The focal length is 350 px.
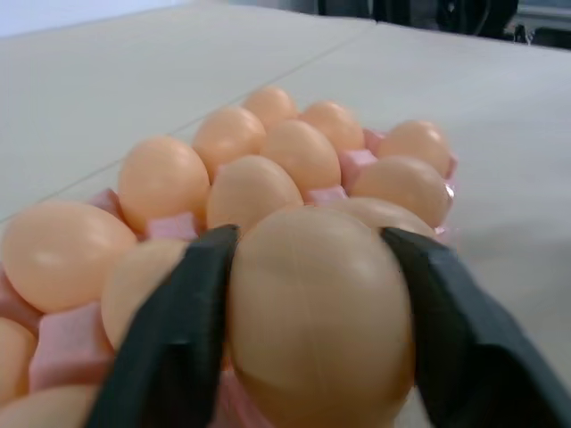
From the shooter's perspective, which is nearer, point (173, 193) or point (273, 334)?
point (273, 334)

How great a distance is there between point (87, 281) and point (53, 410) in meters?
0.041

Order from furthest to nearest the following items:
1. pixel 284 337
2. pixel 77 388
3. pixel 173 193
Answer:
pixel 173 193 > pixel 77 388 > pixel 284 337

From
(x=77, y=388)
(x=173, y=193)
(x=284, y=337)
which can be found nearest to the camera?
(x=284, y=337)

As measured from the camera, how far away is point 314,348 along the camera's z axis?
0.213ft

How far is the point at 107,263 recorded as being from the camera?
0.123m

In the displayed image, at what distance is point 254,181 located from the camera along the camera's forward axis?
5.32 inches

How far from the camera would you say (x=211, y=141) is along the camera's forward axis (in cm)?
17.4

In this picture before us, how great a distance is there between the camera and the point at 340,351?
0.210 ft

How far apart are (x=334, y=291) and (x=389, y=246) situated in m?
0.025

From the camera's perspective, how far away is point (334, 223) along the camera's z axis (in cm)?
7.9

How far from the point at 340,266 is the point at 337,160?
0.108 meters

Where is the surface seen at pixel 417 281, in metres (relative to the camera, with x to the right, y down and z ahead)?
(0.027, 0.014, 0.072)

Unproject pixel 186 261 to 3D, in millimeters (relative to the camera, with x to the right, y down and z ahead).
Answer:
(-20, 10, 72)

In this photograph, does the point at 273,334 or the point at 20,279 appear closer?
the point at 273,334

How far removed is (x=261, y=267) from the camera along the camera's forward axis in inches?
2.90

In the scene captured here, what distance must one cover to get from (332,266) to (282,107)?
6.24 inches

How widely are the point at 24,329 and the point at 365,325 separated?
0.383 feet

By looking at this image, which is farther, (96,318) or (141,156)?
(141,156)

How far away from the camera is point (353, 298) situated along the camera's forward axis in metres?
0.066

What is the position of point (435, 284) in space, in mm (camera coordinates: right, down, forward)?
(29, 13, 67)

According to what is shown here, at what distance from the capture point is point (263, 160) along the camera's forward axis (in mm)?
145

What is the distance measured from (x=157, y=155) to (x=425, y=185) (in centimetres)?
12.2
